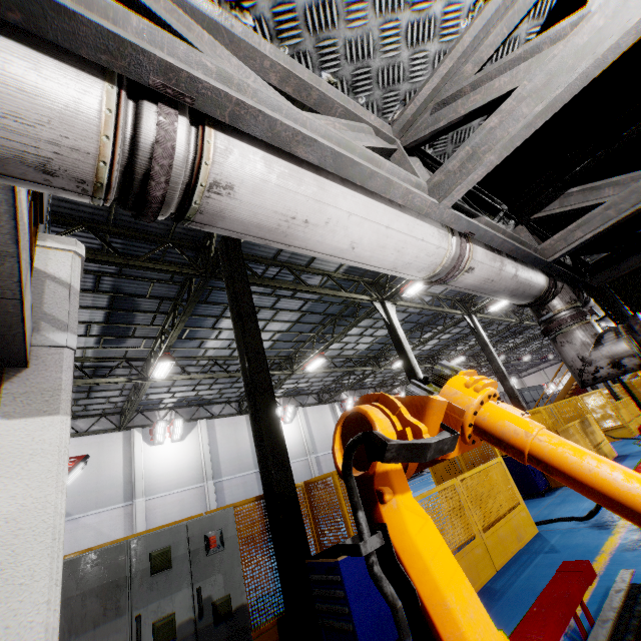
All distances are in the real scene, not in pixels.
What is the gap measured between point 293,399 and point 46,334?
2487cm

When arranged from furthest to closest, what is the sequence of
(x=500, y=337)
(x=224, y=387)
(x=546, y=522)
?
(x=500, y=337) → (x=224, y=387) → (x=546, y=522)

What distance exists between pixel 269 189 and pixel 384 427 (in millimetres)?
1111

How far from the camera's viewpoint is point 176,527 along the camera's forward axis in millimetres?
4285

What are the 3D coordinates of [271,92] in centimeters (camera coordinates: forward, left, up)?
(141, 21, 100)

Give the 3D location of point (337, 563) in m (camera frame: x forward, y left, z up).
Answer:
(4.19, -0.22, -3.18)

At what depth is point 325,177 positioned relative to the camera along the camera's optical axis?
155 centimetres

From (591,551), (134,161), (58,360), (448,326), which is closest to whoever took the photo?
(134,161)

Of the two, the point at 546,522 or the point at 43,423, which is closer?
the point at 43,423

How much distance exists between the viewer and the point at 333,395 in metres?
27.2

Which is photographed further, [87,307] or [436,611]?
[87,307]

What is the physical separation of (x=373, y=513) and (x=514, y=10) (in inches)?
101

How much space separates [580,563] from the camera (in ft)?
11.3

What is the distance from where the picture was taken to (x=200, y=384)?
19188mm

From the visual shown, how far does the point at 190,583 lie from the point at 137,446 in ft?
58.3

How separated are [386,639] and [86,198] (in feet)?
18.1

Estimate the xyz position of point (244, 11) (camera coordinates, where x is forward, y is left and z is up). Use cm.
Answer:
(155, 37, 150)

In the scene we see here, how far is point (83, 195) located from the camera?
113 cm

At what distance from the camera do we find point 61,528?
258 centimetres

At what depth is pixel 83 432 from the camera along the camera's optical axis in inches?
703

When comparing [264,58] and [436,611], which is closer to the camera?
[436,611]

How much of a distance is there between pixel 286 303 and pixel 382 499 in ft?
42.3

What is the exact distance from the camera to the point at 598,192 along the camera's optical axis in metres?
2.96
